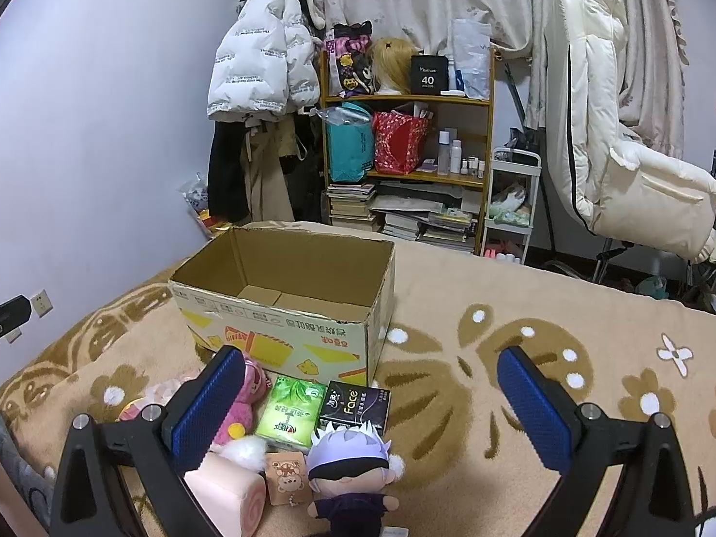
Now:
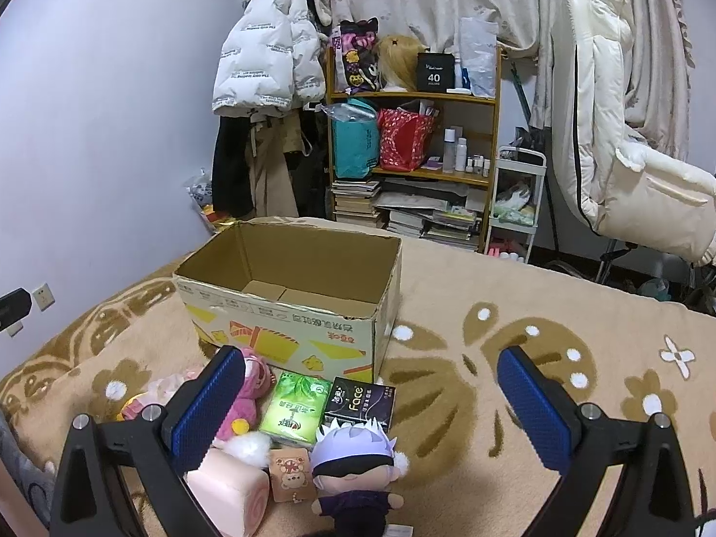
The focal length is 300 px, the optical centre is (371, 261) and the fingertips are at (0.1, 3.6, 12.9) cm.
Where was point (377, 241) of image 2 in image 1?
[370, 245]
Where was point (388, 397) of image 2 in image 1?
[383, 400]
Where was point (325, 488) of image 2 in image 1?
[321, 491]
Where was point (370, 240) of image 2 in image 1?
[363, 244]
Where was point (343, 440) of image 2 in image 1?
[338, 444]
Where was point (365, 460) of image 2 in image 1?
[360, 462]
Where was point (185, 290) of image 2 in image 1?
[180, 296]
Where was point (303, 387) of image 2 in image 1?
[298, 391]
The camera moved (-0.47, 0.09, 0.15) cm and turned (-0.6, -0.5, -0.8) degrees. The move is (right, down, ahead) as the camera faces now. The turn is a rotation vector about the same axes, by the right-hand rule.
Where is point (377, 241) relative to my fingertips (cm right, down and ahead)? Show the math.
Match in image 1: (370, 245)
Lens distortion: small
Without the rotation = (370, 245) rotated by (0.6, 0.5, 0.8) degrees = (373, 242)
Parallax in x = 373 - 377 = -4 px, too small to triangulate
Depth ≈ 36.0 cm
Right of the camera = (x - centre x) * depth / focal length = (377 - 371) * 36.0 / 300 = 0.7 cm
Down from the camera = (y - centre y) * depth / focal length = (241 - 261) * 36.0 / 300 = -2.4 cm
From the fingertips = (right, down, depth) - fingertips = (0.7, -2.4, 36.0) - (0.1, 3.6, 12.9) = (0.6, -6.0, 23.1) cm
Would closing now pinch that exact spot? no
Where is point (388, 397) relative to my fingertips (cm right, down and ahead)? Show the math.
Match in image 1: (383, 400)
Lens distortion: small
Without the rotation = (383, 400) rotated by (0.6, 0.5, 0.8) degrees = (384, 396)
Parallax in x = 384 - 388 = -4 px, too small to triangulate
Depth ≈ 27.3 cm
Right of the camera ≈ 1.7 cm
Down from the camera ≈ 13.4 cm
From the fingertips = (right, down, depth) - fingertips = (1.7, 13.4, 27.3) - (0.1, 3.6, 12.9) = (1.6, 9.8, 14.4) cm
Would closing now pinch that exact spot? no
